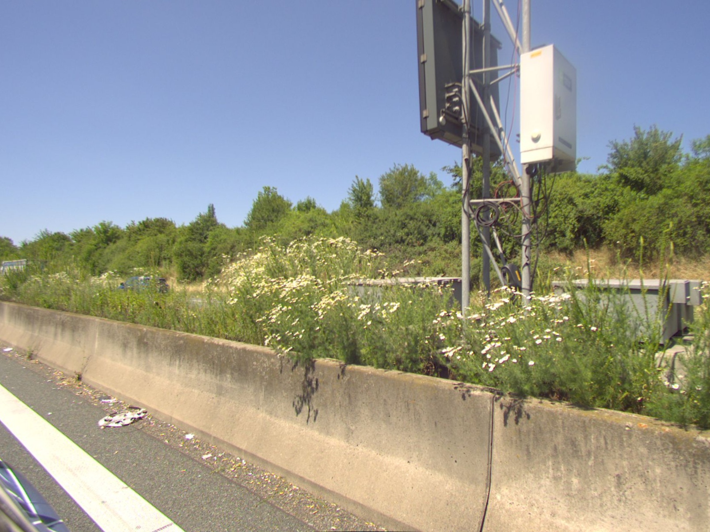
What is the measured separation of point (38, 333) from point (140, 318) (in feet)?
11.5

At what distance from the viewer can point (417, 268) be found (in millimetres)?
2979

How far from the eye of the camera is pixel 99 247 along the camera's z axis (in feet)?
257

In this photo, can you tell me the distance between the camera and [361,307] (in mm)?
4254

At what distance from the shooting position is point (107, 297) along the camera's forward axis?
23.7ft

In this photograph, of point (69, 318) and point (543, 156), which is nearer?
point (543, 156)

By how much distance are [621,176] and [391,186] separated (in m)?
19.2

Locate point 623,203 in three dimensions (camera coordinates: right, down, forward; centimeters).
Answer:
(1427, -325, 2303)

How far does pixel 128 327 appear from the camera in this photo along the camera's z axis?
18.1 ft

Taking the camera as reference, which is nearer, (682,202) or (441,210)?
(682,202)

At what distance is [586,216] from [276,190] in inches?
1987

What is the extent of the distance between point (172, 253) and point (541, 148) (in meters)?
52.8

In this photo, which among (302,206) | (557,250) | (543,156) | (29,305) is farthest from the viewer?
(302,206)

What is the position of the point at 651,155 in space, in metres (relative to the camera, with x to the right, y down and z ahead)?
(17.14, -6.19, 24.99)

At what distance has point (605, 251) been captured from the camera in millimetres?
2275

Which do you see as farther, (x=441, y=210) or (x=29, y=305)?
(x=441, y=210)

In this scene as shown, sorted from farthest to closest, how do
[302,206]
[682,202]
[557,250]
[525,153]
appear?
[302,206]
[557,250]
[682,202]
[525,153]

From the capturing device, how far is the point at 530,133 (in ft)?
9.96

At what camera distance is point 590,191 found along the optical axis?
84.2ft

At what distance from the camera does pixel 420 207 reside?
3547 centimetres

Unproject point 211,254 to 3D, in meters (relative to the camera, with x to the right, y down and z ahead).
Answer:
(-16.35, -1.30, 50.95)

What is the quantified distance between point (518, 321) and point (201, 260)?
50.3m

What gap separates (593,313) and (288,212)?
162 ft
